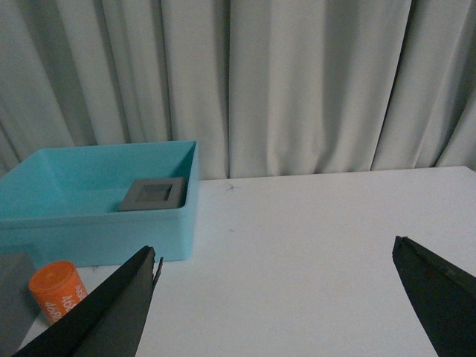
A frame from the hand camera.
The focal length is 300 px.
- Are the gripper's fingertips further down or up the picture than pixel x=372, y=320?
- The gripper's fingertips are further up in the picture.
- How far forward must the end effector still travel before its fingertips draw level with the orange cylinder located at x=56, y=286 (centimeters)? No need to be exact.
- Roughly 14 cm ahead of the tips.
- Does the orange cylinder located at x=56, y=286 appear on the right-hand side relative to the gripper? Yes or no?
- No.
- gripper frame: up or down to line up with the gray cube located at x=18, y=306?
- The gripper should go down.
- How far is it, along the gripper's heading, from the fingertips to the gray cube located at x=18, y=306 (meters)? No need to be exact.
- 0.15 m forward.
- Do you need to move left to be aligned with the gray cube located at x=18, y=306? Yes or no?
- Yes.
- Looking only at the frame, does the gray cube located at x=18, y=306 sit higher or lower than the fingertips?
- The gray cube located at x=18, y=306 is lower in the frame.
